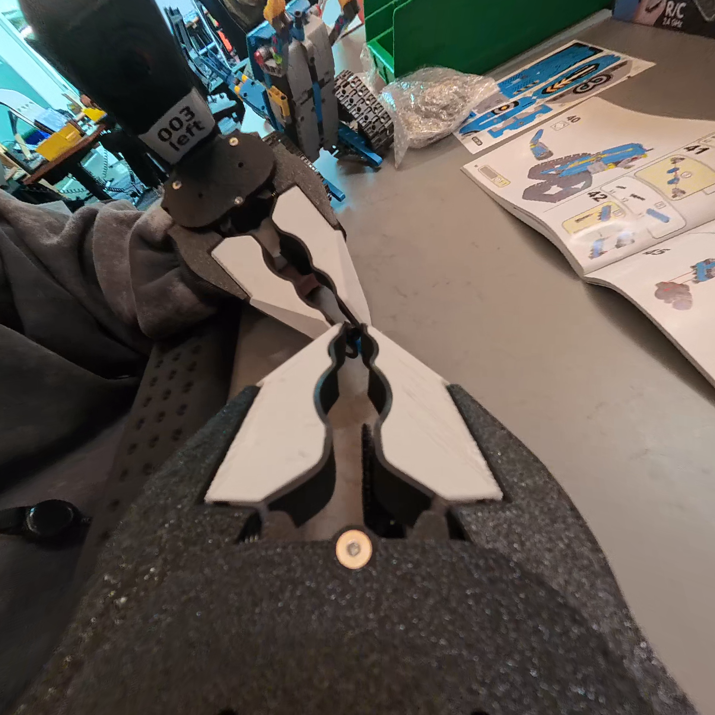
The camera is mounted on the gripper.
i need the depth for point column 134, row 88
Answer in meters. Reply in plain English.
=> The range from the camera to point column 134, row 88 is 0.13 meters.
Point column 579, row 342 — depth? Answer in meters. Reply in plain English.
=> Relative to the camera, point column 579, row 342 sits at a depth of 0.18 meters.
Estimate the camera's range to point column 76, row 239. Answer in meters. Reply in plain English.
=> Point column 76, row 239 sits 0.33 meters from the camera.
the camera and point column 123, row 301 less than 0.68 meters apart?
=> Yes
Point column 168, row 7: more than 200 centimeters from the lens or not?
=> Yes
